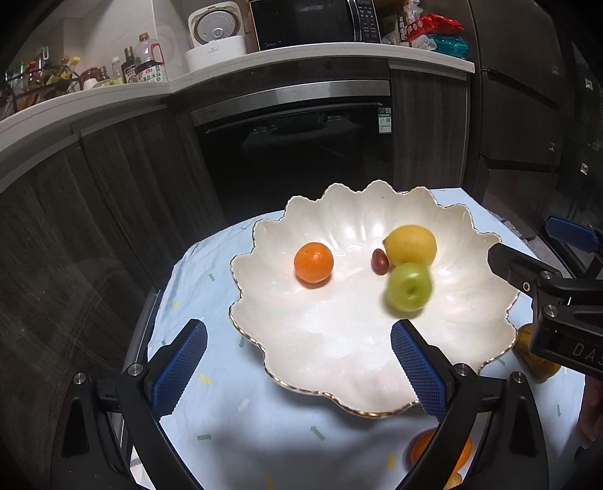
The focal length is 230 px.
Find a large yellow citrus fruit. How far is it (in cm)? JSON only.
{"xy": [411, 242], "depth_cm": 21.7}
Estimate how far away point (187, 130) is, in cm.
54.9
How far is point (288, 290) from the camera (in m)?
0.252
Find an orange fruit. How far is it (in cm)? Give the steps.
Position in the image: (312, 262)
Edges: (313, 242), (313, 283)
Size in the image = 283 - 242 = 41 px
True size ~ 4.6 cm
Depth = focal length * true size / size in the image = 230 * 4.6 / 41 = 25.8 cm
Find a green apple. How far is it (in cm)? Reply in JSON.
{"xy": [409, 285], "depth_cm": 19.3}
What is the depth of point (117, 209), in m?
0.300
